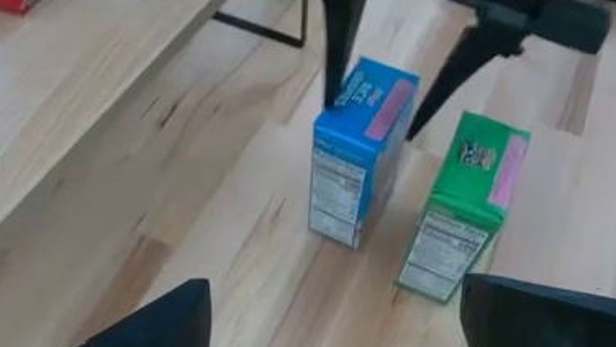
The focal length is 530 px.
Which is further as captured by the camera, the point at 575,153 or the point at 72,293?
the point at 575,153

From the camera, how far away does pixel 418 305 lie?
38.5cm

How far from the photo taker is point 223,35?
1.807ft

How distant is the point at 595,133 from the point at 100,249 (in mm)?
441

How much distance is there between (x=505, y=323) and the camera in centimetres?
8.8

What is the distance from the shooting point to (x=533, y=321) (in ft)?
0.26

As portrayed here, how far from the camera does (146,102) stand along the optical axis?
49.1cm

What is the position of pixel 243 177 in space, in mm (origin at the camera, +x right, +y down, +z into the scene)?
(-55, 4, 446)

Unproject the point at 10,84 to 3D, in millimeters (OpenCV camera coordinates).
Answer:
(-167, -50, 293)

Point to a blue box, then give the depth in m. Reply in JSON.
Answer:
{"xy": [356, 156], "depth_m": 0.314}

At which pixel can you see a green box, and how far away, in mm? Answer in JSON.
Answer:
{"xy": [462, 205], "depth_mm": 293}

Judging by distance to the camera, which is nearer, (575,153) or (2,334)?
(2,334)

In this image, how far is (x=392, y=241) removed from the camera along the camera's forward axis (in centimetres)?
41.6

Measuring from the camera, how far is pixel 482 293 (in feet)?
0.32

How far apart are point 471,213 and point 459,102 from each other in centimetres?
23.8

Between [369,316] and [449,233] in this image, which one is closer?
[449,233]

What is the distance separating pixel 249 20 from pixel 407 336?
0.36 meters

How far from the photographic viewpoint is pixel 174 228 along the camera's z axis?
0.41 metres

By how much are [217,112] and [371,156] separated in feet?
0.72
